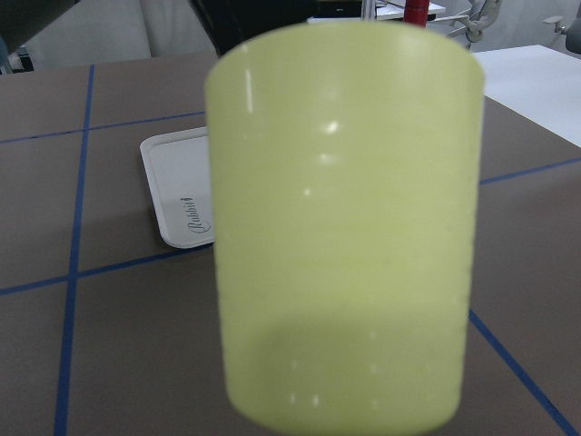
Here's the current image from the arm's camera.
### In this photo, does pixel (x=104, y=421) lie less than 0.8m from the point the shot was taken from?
yes

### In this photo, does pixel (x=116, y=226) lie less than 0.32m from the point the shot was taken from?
no

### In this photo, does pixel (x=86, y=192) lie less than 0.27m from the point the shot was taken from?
no

